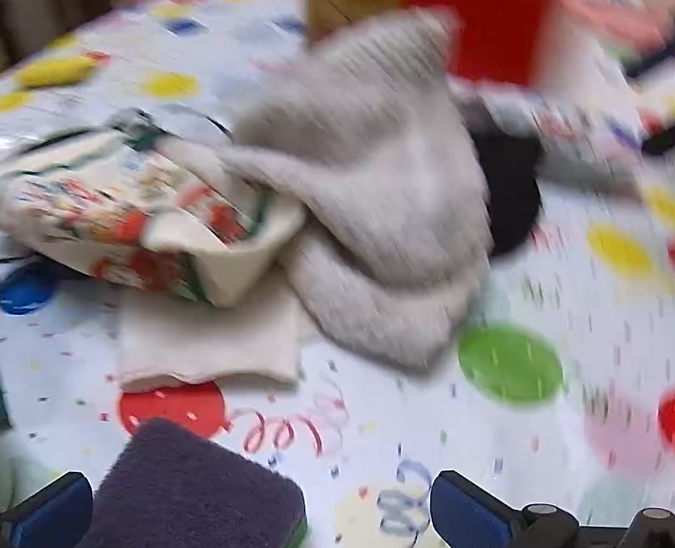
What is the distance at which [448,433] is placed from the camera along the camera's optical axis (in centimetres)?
21.0

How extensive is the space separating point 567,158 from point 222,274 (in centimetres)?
23.3

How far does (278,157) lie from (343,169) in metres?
0.03

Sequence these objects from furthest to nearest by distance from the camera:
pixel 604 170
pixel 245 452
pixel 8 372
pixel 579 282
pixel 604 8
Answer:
pixel 604 8 → pixel 604 170 → pixel 579 282 → pixel 8 372 → pixel 245 452

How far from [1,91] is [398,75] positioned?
42.0 centimetres

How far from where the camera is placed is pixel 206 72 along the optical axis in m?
0.43

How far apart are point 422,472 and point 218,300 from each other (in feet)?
0.39

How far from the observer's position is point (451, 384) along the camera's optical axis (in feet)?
0.74

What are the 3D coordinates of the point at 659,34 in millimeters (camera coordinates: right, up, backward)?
(425, 323, -542)

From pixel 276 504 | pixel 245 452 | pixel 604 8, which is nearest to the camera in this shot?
pixel 276 504

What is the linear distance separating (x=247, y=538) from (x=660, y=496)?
180 millimetres

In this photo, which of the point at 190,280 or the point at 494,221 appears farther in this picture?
the point at 494,221

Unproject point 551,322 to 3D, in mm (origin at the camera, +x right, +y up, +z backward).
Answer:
(108, -21, -250)

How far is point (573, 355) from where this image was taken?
23.8cm

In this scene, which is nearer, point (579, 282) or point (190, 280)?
point (190, 280)

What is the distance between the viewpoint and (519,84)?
1.333 feet

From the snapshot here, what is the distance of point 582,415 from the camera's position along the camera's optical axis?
0.22 m

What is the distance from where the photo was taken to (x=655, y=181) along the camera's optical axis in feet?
1.13

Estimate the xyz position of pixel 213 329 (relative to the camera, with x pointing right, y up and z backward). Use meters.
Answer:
(-0.058, -0.025, -0.240)

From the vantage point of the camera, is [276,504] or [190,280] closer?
[276,504]

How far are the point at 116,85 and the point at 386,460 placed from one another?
1.299ft

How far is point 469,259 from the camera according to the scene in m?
0.24

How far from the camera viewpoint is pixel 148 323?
0.24 meters
